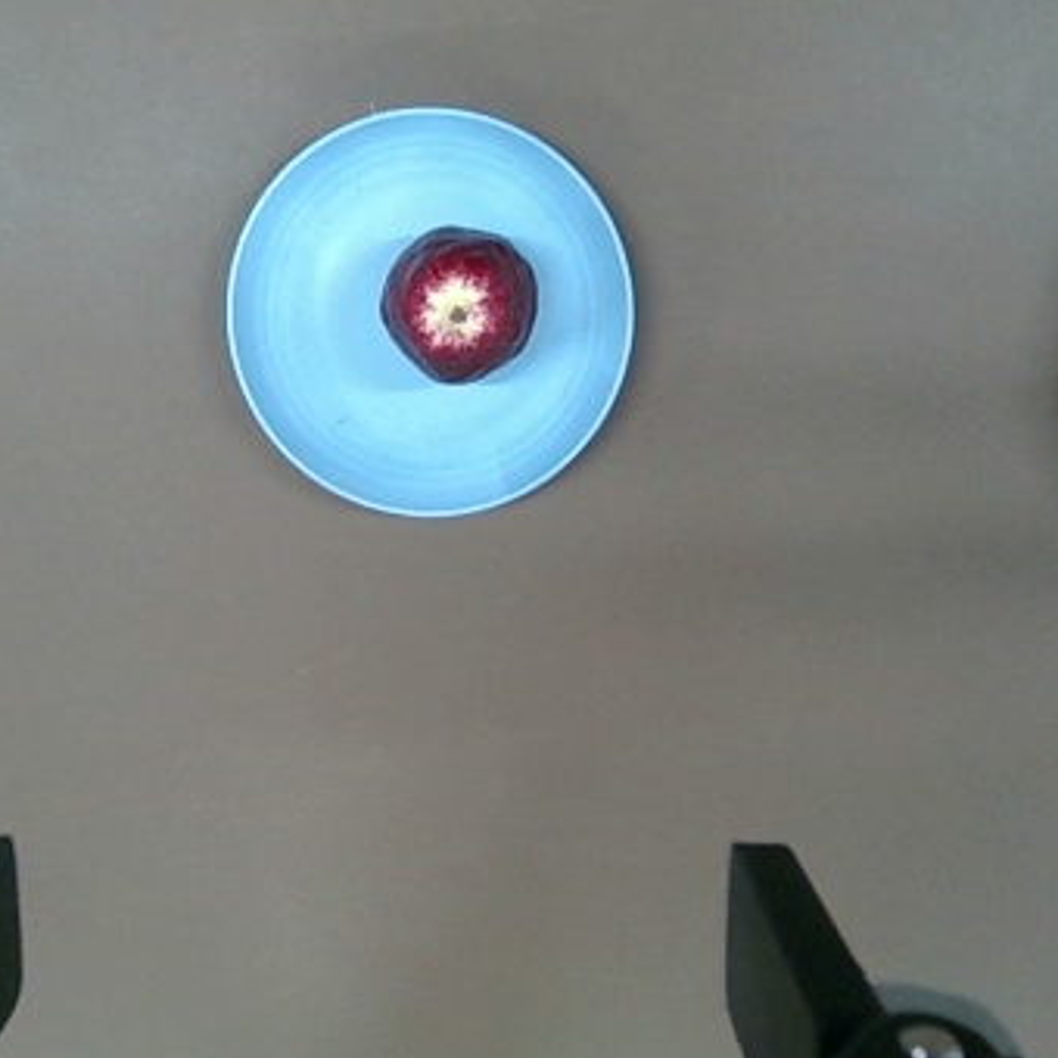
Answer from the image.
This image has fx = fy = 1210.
Operator: The blue plate less wide than 10 in? Write 1 for yes and 0 for no.
Robot: 1
Operator: Which is more close to camera, the apple or the blue plate?
Robot: The apple, by the look of it.
